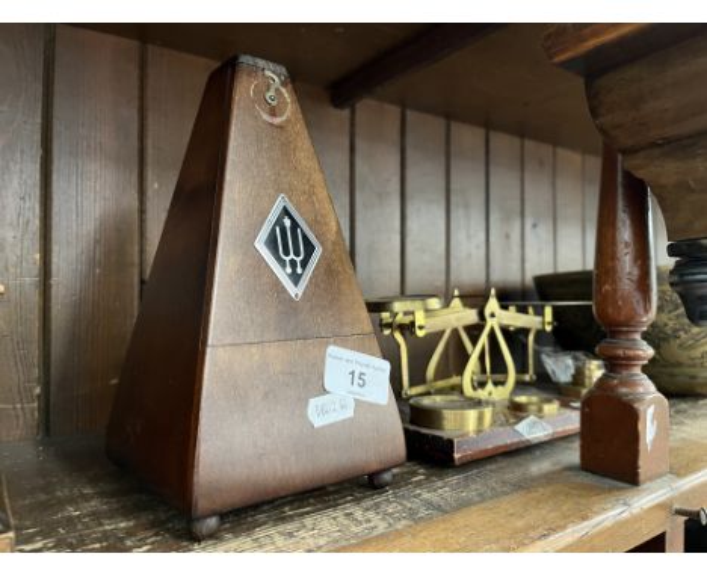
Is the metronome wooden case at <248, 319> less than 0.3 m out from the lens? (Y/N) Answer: N
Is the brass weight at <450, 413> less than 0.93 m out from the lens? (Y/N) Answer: Y
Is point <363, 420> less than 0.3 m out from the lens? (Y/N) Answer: N
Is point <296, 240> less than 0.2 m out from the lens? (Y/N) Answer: N
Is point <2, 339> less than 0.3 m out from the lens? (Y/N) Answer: N
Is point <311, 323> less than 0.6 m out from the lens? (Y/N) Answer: Y
